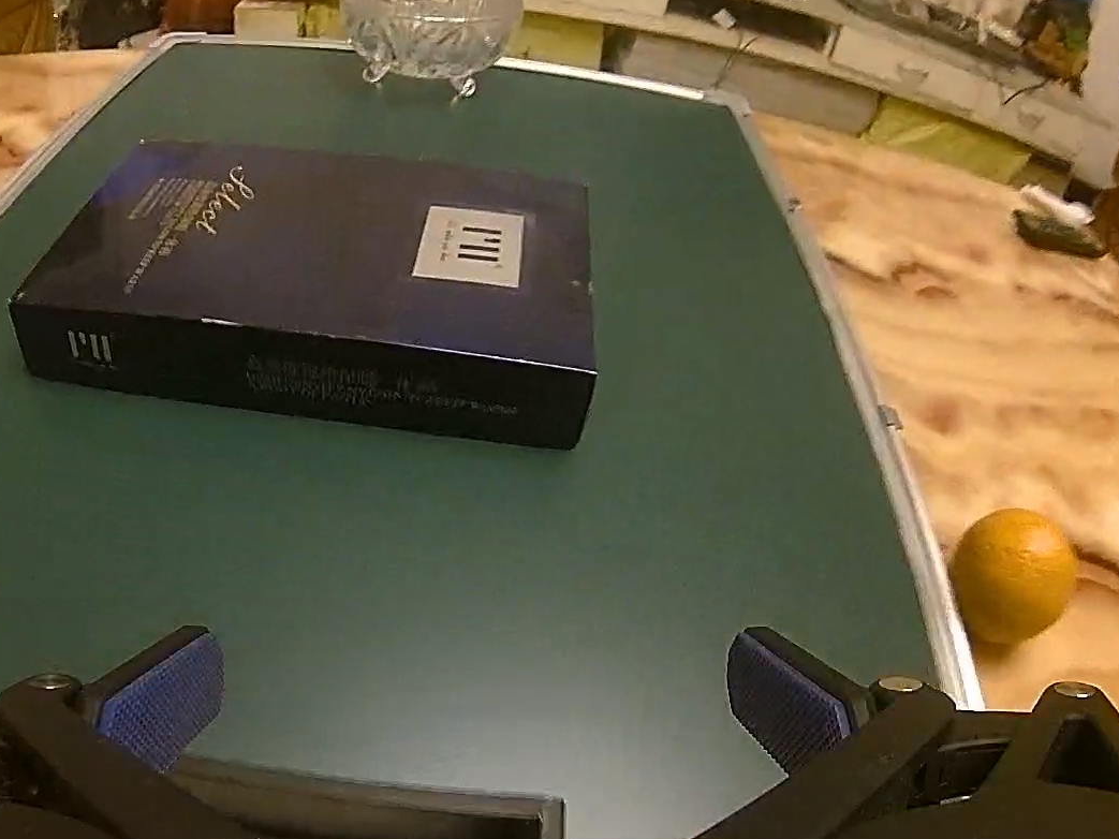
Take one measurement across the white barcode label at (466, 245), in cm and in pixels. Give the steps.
Real size ≈ 4.9 cm
Endpoints: (421, 240), (522, 252)
Size in the image = √((522 − 421)² + (252 − 240)²) = 102 px
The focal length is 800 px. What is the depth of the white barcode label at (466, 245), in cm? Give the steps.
Depth = focal length × real size ÷ size in the image = 800 × 4.9 ÷ 102 = 38.4 cm
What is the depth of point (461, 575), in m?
0.311
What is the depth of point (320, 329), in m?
0.326
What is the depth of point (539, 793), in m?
0.253
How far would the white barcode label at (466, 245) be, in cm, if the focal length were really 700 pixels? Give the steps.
Depth = focal length × real size ÷ size in the image = 700 × 4.9 ÷ 102 = 33.6 cm
